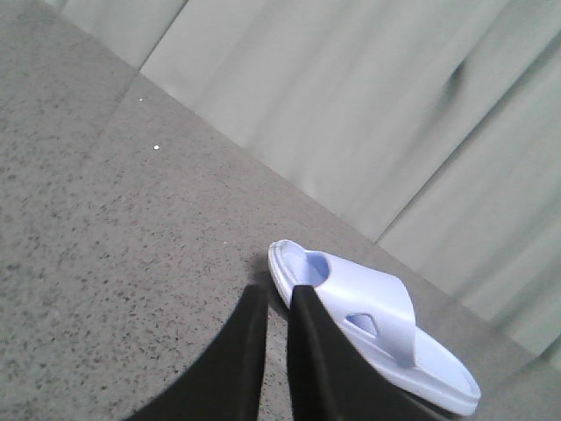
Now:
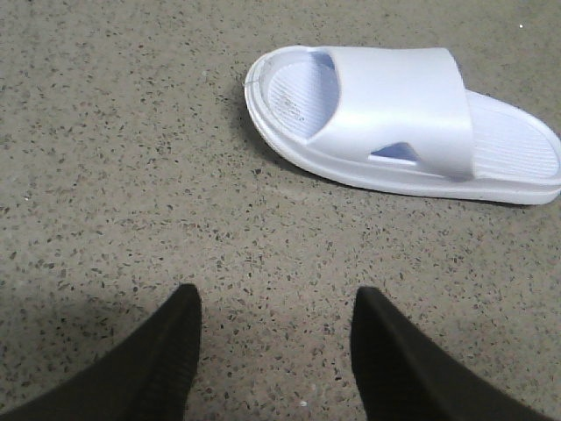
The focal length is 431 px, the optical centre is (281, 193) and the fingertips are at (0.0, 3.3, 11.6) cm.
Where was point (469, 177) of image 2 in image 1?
[410, 363]
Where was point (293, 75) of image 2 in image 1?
[294, 261]
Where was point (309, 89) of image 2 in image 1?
[302, 273]
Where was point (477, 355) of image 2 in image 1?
out of view
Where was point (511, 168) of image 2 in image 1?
[438, 375]
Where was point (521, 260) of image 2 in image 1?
out of view
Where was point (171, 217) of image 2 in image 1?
[205, 308]
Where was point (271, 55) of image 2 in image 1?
[287, 240]
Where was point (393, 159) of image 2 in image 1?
[359, 328]
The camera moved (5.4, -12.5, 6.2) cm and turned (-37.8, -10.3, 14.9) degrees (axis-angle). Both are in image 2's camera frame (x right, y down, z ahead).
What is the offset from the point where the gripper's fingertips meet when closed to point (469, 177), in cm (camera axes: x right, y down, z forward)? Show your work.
Same point in image 1: (410, 363)
Lens distortion: small
Corrected for the turn = (410, 363) rotated by (37.8, 10.3, -14.9) degrees = (505, 18)
Disparity in y = 18 - 177 = -159 px
Pixels from centre = 18 - 193 = -175 px
Depth = (focal length * move down - pixels from centre * move ahead) / disparity = (431 * (-12.5) - (-175) * 6.2) / (-159) = (-5387.5 - (-1085)) / (-159) = -4302.5 / (-159) = 27.1 cm
Right of the camera = (x - centre x) * depth / focal length = (469 - 281) * 27.1 / 431 = 11.8 cm
Down from the camera = (y - centre y) * depth / focal length = (177 - 193) * 27.1 / 431 = -1.0 cm
From the fingertips = (right, down, depth) - fingertips = (11.8, -1.0, 27.1) - (0.0, 3.3, 11.6) = (11.8, -4.3, 15.5) cm
Would closing now pinch that exact spot? no
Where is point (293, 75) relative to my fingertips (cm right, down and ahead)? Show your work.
Same point in image 1: (294, 261)
Lens distortion: small
Corrected for the turn = (294, 261) rotated by (37.8, 10.3, -14.9) degrees = (360, -63)
Disparity in y = -63 - 75 = -138 px
Pixels from centre = -63 - 193 = -256 px
Depth = (focal length * move down - pixels from centre * move ahead) / disparity = (431 * (-12.5) - (-256) * 6.2) / (-138) = (-5387.5 - (-1587.2)) / (-138) = -3800.3 / (-138) = 27.5 cm
Right of the camera = (x - centre x) * depth / focal length = (293 - 281) * 27.5 / 431 = 0.8 cm
Down from the camera = (y - centre y) * depth / focal length = (75 - 193) * 27.5 / 431 = -7.5 cm
From the fingertips = (right, down, depth) - fingertips = (0.8, -7.5, 27.5) - (0.0, 3.3, 11.6) = (0.8, -10.8, 15.9) cm
Would closing now pinch that exact spot? no
